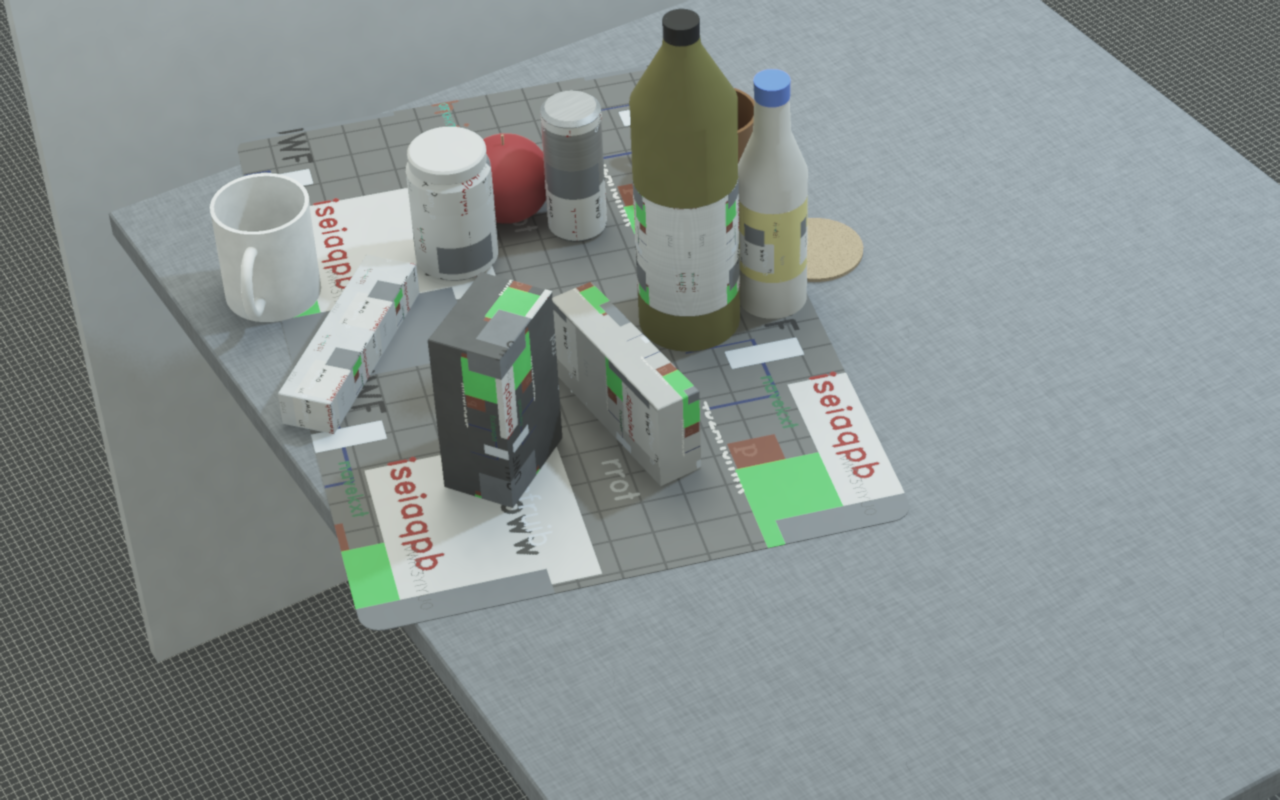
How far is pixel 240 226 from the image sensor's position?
2406 millimetres

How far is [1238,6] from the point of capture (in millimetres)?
3994

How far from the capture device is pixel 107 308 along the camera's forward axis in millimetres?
2766

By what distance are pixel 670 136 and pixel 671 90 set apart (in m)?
0.037

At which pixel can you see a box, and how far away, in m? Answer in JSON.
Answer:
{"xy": [627, 384], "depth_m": 2.192}

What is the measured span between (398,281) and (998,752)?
0.699m

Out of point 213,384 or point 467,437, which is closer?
point 467,437

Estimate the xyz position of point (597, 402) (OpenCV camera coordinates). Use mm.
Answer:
(-35, 2, 2263)

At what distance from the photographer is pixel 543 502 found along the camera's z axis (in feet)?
7.239

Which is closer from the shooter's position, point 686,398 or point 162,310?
point 686,398

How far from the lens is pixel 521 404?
2159mm

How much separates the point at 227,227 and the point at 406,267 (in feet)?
0.526

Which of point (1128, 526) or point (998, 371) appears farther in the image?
point (998, 371)

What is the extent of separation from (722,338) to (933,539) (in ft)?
0.957

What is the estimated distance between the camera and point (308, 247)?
2.365 metres

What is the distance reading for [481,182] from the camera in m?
2.358

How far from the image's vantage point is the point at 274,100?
2725 mm

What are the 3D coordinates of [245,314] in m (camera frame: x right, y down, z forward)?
(-0.345, -0.075, 2.387)
